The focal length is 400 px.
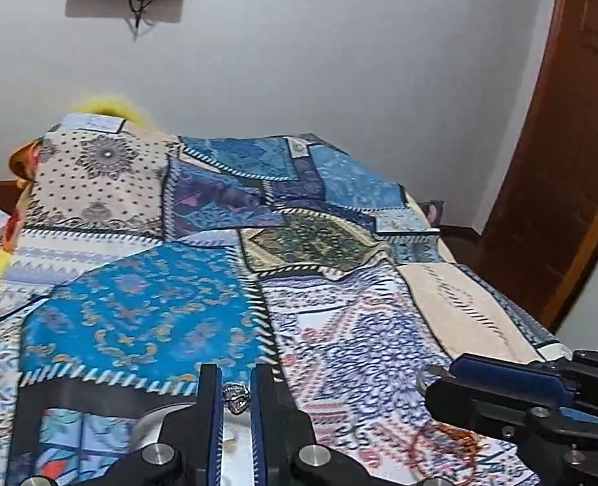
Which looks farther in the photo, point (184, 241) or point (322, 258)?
point (322, 258)

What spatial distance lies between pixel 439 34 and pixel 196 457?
6.508ft

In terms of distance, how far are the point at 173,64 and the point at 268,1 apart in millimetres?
432

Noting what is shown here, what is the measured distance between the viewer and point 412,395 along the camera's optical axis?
0.285 meters

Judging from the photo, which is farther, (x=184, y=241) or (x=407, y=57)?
(x=407, y=57)

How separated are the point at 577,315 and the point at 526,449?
55.46 inches

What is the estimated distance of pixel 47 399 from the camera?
230 millimetres

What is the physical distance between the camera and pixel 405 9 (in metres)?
1.503

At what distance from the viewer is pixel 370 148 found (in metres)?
1.821

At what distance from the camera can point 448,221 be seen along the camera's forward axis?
2.295m

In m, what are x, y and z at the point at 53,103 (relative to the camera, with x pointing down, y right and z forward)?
(-0.536, -0.868, 1.199)

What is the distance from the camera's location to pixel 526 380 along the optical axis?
142 millimetres

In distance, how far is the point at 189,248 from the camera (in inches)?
19.66

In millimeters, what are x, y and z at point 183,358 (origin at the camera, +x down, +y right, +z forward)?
(97, -95, 316)

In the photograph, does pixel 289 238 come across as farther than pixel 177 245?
Yes

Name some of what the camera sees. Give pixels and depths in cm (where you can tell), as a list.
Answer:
- orange beaded bracelet [443,443]
- white-lined purple jewelry box [240,485]: 20.7 cm
- small silver ring [236,398]
- wooden door [583,118]
- patchwork bedspread [186,307]: 36.0 cm

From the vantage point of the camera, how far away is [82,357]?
0.864 ft

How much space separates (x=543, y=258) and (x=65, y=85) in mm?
2280
